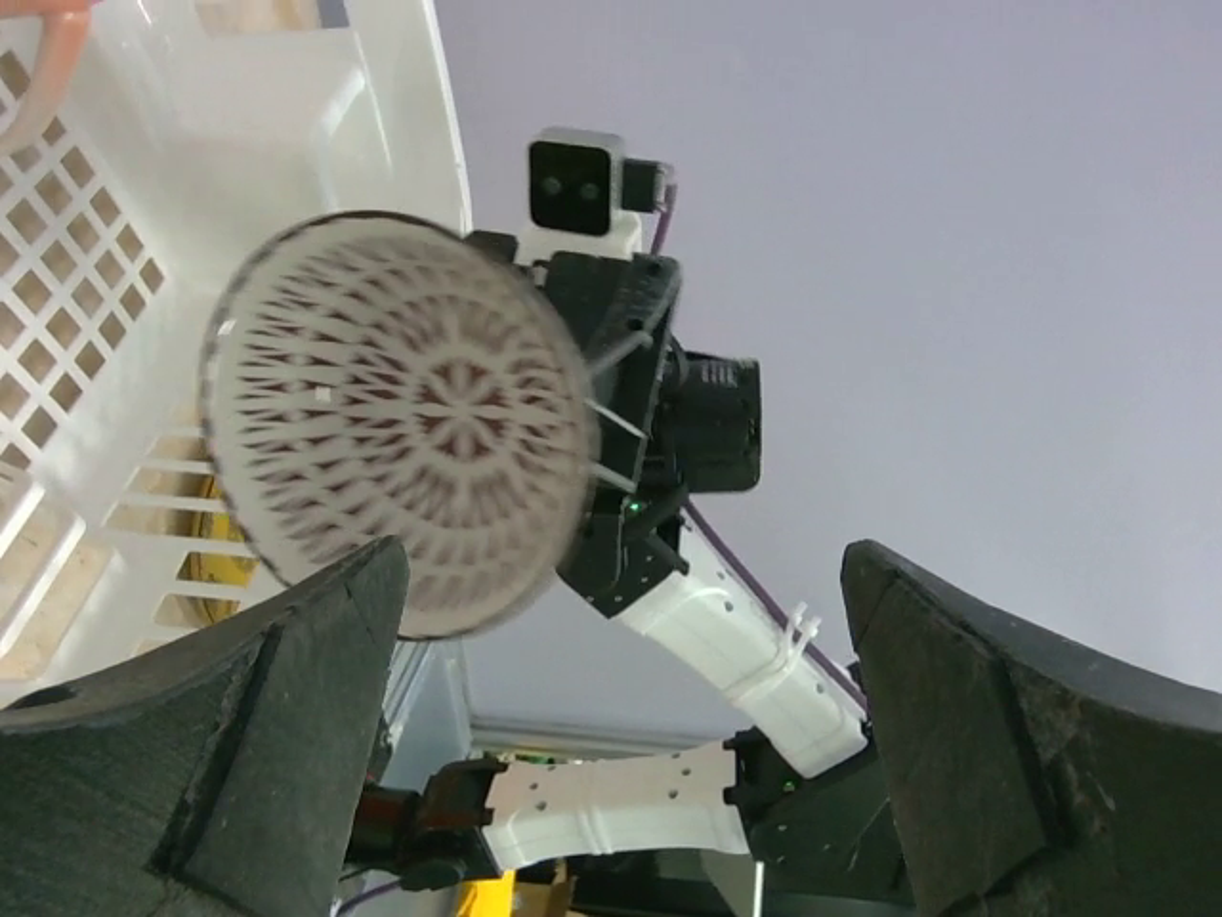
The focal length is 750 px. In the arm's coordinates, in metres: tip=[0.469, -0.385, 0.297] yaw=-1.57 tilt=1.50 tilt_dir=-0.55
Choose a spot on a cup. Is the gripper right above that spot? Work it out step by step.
Cup: at (58, 62)
Where the gripper would land: left of the image
Offset right in the image ≈ 0.039 m
Offset up in the image ≈ 0.160 m
Image right, in the arm's axes = (cos(yaw), sin(yaw)) = (cos(-1.57), sin(-1.57)) = (0.001, -1.000)
Image up, in the arm's axes = (-sin(yaw), cos(yaw)) = (1.000, 0.001)
Move = offset right × image right + offset up × image up = 0.039 × (0.001, -1.000) + 0.160 × (1.000, 0.001) = (0.160, -0.039) m
Target = tip + move = (0.469, -0.385) + (0.160, -0.039) = (0.629, -0.424) m
Distance to move = √(0.160² + (-0.039)²) = 0.165 m
Lined up (within 0.02 m)? 0.165 ≥ 0.02, so no
